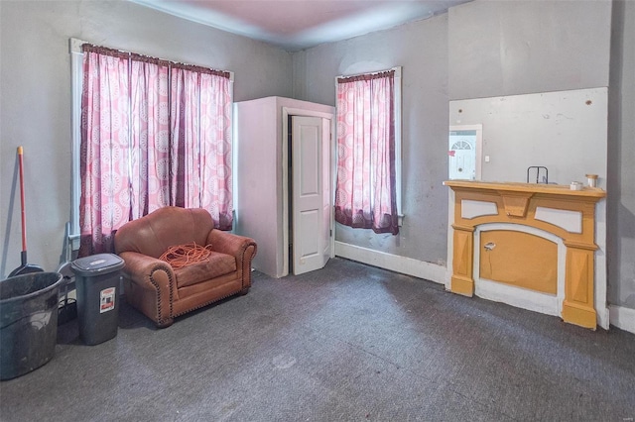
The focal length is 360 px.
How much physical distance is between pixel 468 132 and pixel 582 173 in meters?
1.02

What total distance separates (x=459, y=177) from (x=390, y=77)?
1.42m

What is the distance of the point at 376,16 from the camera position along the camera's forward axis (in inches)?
150

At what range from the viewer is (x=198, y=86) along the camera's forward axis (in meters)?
3.91

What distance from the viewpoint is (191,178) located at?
3938mm

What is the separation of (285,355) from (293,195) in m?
2.02

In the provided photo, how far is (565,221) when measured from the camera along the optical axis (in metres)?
2.99

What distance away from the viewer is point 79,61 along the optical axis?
123 inches

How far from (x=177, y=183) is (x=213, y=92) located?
113cm

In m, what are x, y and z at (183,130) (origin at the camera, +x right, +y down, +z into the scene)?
(-1.43, -0.86, 3.79)

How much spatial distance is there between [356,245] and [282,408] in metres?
2.95

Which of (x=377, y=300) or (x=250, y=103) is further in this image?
(x=250, y=103)

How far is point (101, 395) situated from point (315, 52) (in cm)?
451

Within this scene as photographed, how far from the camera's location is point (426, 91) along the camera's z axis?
12.8ft

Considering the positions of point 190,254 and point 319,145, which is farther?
point 319,145

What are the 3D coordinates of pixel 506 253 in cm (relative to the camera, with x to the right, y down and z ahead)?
(179, 40, 338)

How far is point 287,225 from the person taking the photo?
13.7ft

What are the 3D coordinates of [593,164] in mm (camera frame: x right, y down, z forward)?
(2215, -370, 2867)

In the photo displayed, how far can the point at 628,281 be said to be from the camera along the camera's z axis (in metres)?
2.88

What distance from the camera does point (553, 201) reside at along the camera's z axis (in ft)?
9.98
